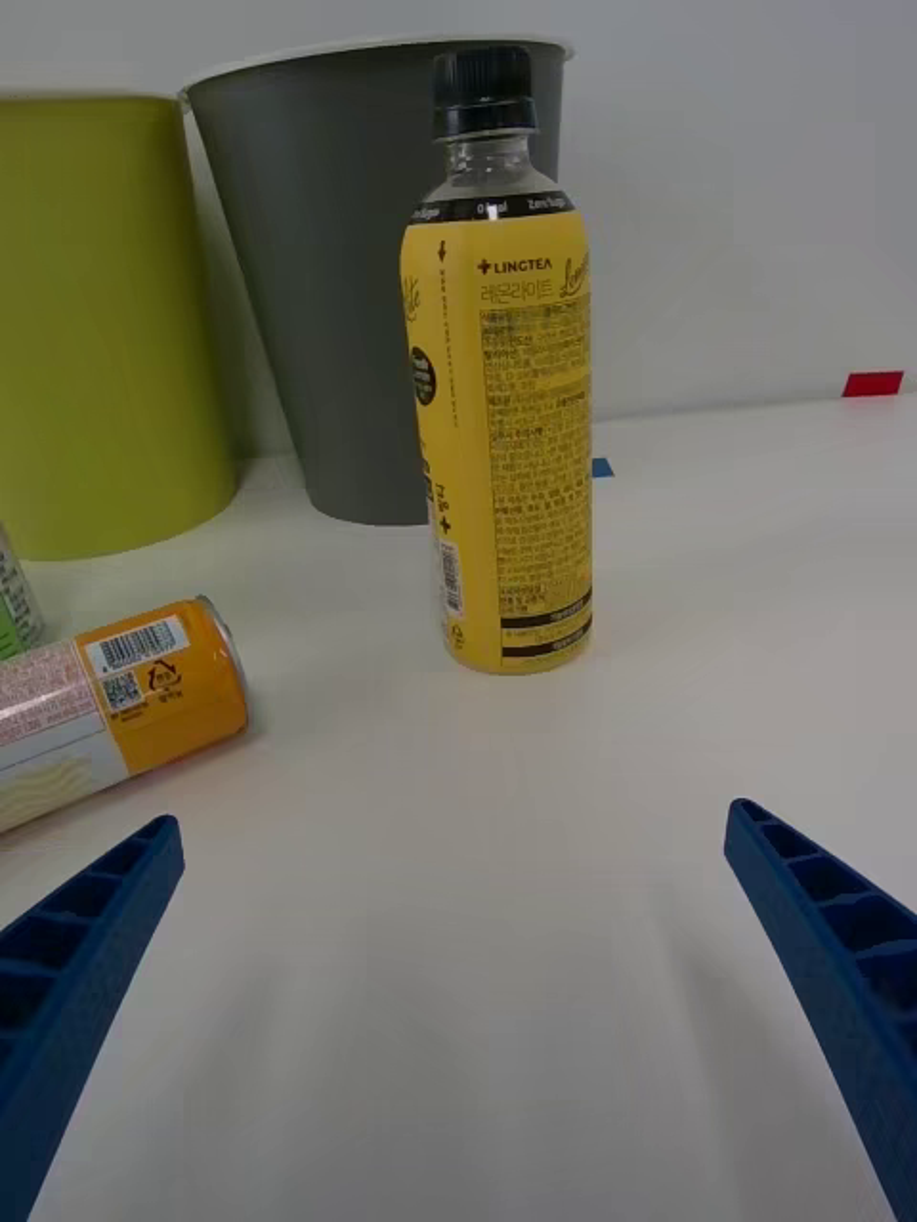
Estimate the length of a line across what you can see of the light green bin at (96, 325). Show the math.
Physical span ≈ 23.1 cm
Opposite edges: (121, 96), (121, 550)
Span in the image = 550 - 96 = 454 px
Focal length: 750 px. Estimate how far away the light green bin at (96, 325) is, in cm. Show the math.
Distance = focal length * physical span / span in the image = 750 * 23.1 / 454 = 38.2 cm
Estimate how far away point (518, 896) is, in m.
0.207
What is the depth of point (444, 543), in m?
0.279
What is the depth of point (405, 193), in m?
0.340
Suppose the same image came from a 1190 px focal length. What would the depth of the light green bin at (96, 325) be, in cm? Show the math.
Distance = focal length * physical span / span in the image = 1190 * 23.1 / 454 = 60.5 cm
